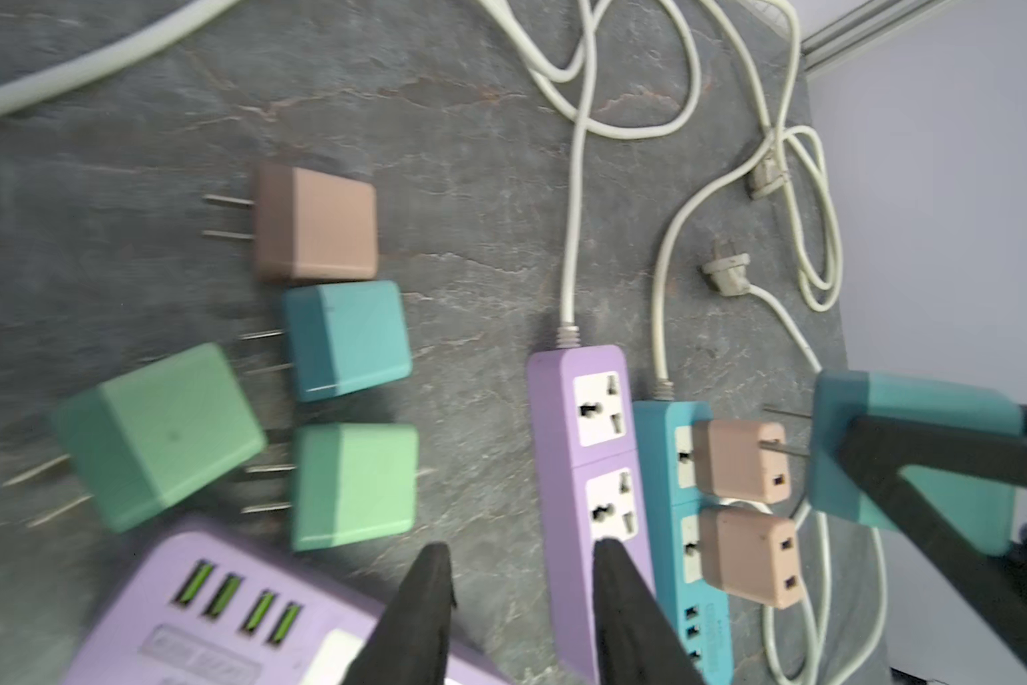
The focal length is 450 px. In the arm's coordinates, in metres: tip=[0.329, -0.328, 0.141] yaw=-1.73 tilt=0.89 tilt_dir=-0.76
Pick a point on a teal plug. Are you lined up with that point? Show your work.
Teal plug: at (975, 501)
Going straight down, the gripper lands at: (361, 506)
Error right in the image ≈ 0.114 m
Error up in the image ≈ 0.009 m
Image right, in the arm's axes = (cos(yaw), sin(yaw)) = (cos(-1.73), sin(-1.73)) = (-0.159, -0.987)
Image up, in the arm's axes = (-sin(yaw), cos(yaw)) = (0.987, -0.159)
Move = error right × image right + error up × image up = 0.114 × (-0.159, -0.987) + 0.009 × (0.987, -0.159) = (-0.009, -0.114) m
Target = tip + move = (0.329, -0.328) + (-0.009, -0.114) = (0.320, -0.442) m
Distance to move = √((-0.009)² + (-0.114)²) = 0.114 m
Lined up (within 0.02 m)? 0.114 ≥ 0.02, so no
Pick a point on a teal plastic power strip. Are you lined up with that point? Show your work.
Teal plastic power strip: at (694, 605)
Going straight down, the gripper lands at: (361, 506)
Error right in the image ≈ 0.195 m
Error up in the image ≈ -0.068 m
Image right, in the arm's axes = (cos(yaw), sin(yaw)) = (cos(-1.73), sin(-1.73)) = (-0.159, -0.987)
Image up, in the arm's axes = (-sin(yaw), cos(yaw)) = (0.987, -0.159)
Move = error right × image right + error up × image up = 0.195 × (-0.159, -0.987) + (-0.068) × (0.987, -0.159) = (-0.098, -0.182) m
Target = tip + move = (0.329, -0.328) + (-0.098, -0.182) = (0.231, -0.510) m
Distance to move = √((-0.098)² + (-0.182)²) = 0.207 m
Lined up (within 0.02 m)? 0.207 ≥ 0.02, so no
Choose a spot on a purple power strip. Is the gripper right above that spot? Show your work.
Purple power strip: at (579, 384)
Going straight down, the gripper lands at: (361, 506)
Error right in the image ≈ 0.108 m
Error up in the image ≈ 0.048 m
Image right, in the arm's axes = (cos(yaw), sin(yaw)) = (cos(-1.73), sin(-1.73)) = (-0.159, -0.987)
Image up, in the arm's axes = (-sin(yaw), cos(yaw)) = (0.987, -0.159)
Move = error right × image right + error up × image up = 0.108 × (-0.159, -0.987) + 0.048 × (0.987, -0.159) = (0.030, -0.114) m
Target = tip + move = (0.329, -0.328) + (0.030, -0.114) = (0.359, -0.442) m
Distance to move = √(0.030² + (-0.114)²) = 0.118 m
Lined up (within 0.02 m)? 0.118 ≥ 0.02, so no
